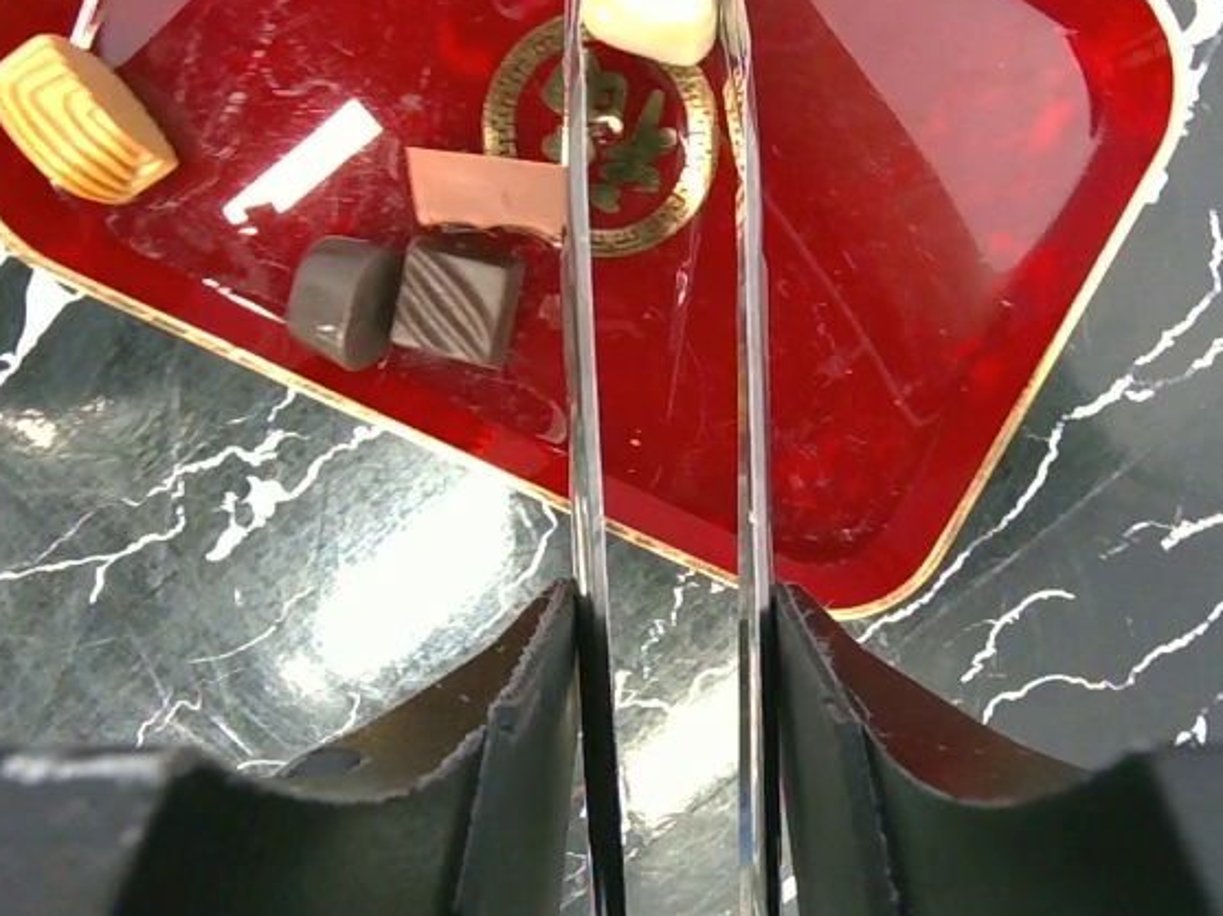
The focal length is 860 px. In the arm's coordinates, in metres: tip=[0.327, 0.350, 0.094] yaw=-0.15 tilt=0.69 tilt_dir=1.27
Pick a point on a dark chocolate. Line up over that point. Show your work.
Dark chocolate: at (348, 280)
Where the gripper would land: (647, 521)
Error right in the picture: about -0.063 m
Error up in the picture: about 0.056 m
Picture right, in the arm's axes = (cos(yaw), sin(yaw)) = (cos(-0.15), sin(-0.15)) = (0.989, -0.149)
Picture up, in the arm's axes = (-sin(yaw), cos(yaw)) = (0.149, 0.989)
Move = error right * picture right + error up * picture up = -0.063 * (0.989, -0.149) + 0.056 * (0.149, 0.989) = (-0.054, 0.065) m
Goal = tip + move = (0.327, 0.350) + (-0.054, 0.065) = (0.273, 0.415) m
Length of the move = sqrt((-0.054)^2 + 0.065^2) = 0.085 m
Already lined up (within 0.02 m)? 0.085 >= 0.02, so no
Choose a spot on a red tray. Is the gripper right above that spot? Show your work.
Red tray: at (967, 106)
Where the gripper would land: (647, 521)
Error right in the picture: about 0.082 m
Error up in the picture: about 0.099 m
Picture right, in the arm's axes = (cos(yaw), sin(yaw)) = (cos(-0.15), sin(-0.15)) = (0.989, -0.149)
Picture up, in the arm's axes = (-sin(yaw), cos(yaw)) = (0.149, 0.989)
Move = error right * picture right + error up * picture up = 0.082 * (0.989, -0.149) + 0.099 * (0.149, 0.989) = (0.096, 0.086) m
Goal = tip + move = (0.327, 0.350) + (0.096, 0.086) = (0.423, 0.436) m
Length of the move = sqrt(0.096^2 + 0.086^2) = 0.129 m
Lined up (within 0.02 m)? 0.129 >= 0.02, so no
